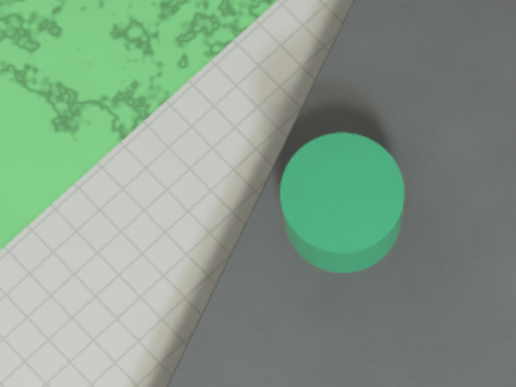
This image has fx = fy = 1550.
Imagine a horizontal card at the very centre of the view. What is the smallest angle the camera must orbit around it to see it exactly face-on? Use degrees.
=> approx. 16°
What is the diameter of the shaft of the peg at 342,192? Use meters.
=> approx. 0.03 m
